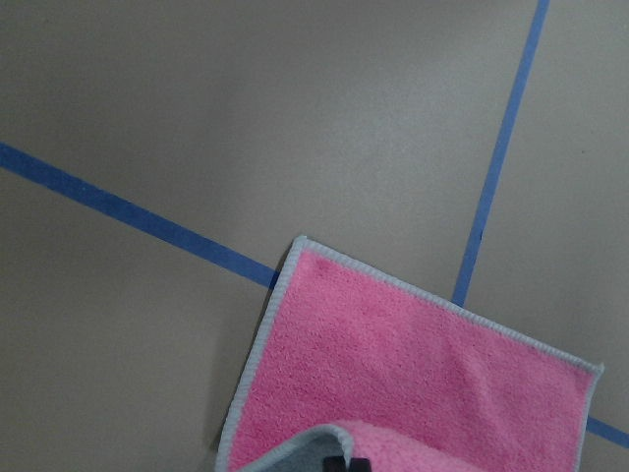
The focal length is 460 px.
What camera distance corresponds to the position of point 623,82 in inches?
14.76

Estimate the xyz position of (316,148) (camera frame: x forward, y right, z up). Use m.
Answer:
(0.264, 0.001, 0.051)

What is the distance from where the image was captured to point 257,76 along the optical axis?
0.833 ft

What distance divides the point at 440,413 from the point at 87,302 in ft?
0.677

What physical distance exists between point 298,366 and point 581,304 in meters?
0.223

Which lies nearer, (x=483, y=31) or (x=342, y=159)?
(x=342, y=159)

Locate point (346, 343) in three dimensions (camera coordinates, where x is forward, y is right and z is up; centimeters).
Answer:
(25.6, 1.8, -5.9)

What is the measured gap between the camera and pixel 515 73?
329mm

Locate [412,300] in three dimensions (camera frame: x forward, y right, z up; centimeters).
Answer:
(27.4, 5.9, -3.8)

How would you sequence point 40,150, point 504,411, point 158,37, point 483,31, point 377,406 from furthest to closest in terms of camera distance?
1. point 483,31
2. point 504,411
3. point 377,406
4. point 158,37
5. point 40,150

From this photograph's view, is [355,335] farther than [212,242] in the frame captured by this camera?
Yes

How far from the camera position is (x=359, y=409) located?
0.255m

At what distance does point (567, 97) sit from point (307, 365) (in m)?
0.283

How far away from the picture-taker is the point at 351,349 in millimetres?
256

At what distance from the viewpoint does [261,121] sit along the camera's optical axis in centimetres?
25.3

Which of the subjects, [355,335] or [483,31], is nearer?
[355,335]

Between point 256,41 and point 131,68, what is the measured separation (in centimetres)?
7.0

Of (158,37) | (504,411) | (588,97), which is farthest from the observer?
(588,97)

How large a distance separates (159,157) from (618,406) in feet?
1.191

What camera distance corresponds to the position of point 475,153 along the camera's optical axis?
0.308 meters

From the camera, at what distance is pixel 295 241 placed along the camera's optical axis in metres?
0.251

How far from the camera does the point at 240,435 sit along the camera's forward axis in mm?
230

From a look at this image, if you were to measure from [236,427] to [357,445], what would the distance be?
3.04 inches
